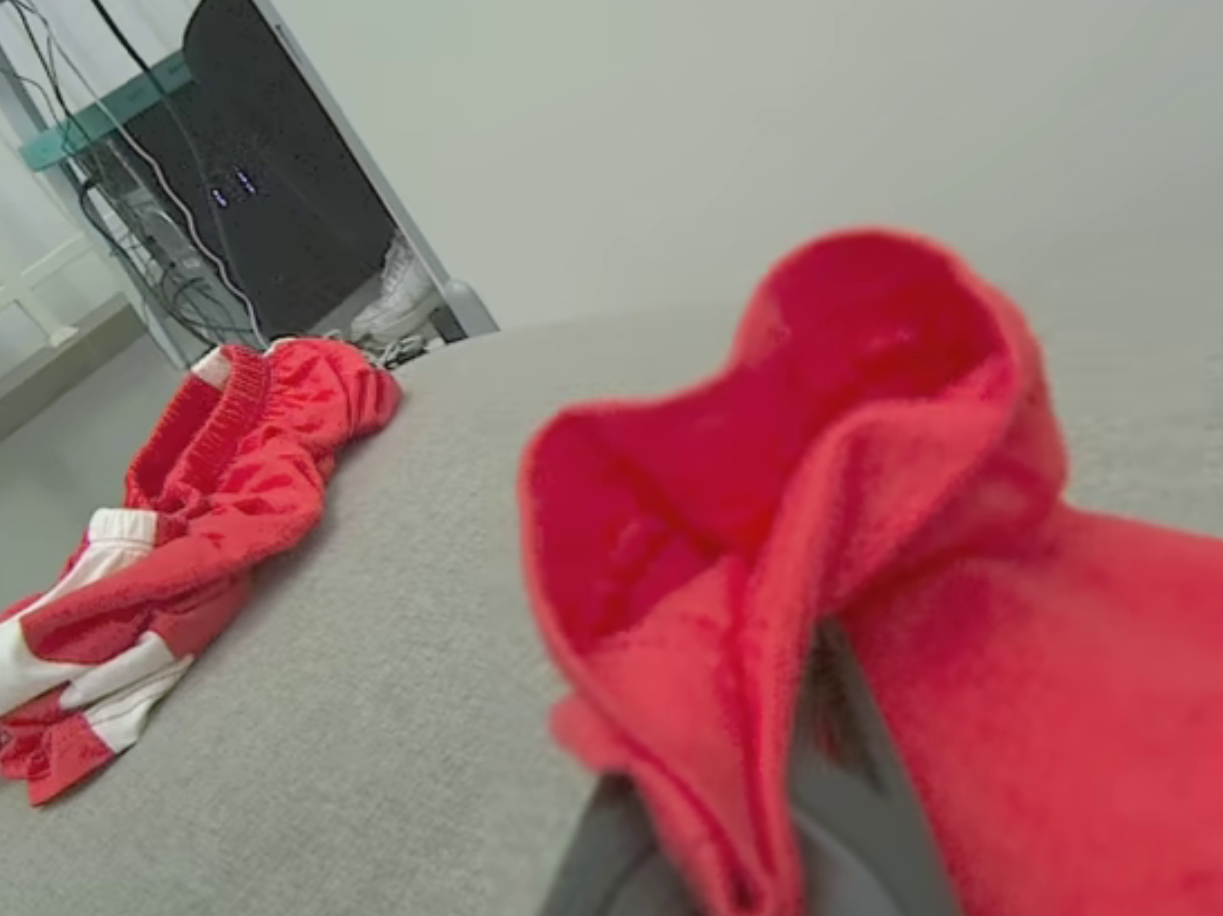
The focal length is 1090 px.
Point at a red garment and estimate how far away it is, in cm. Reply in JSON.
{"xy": [61, 675], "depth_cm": 36.0}
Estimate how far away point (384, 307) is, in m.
1.83
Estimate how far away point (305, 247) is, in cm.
186.2
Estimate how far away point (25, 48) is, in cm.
190.4
